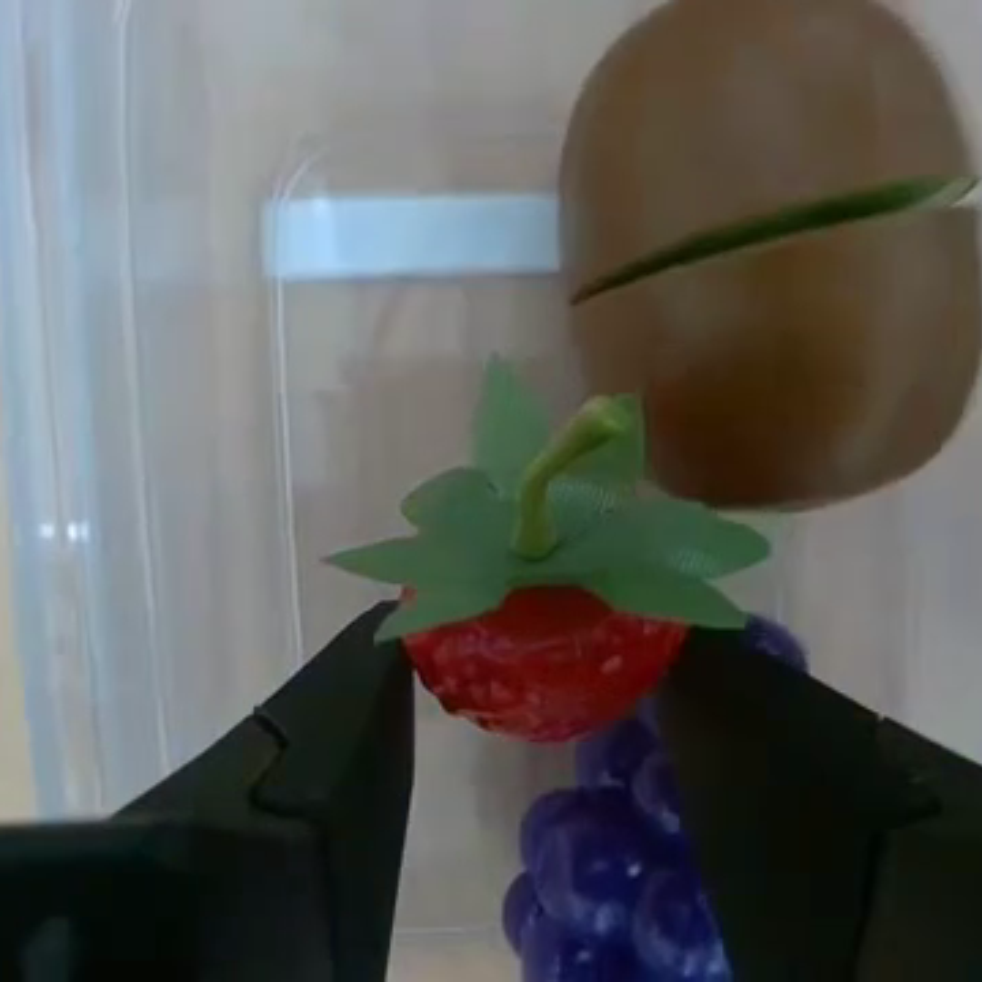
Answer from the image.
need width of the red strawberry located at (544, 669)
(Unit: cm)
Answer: About 2.3 centimeters
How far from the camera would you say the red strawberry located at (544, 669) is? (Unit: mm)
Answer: About 87 millimeters
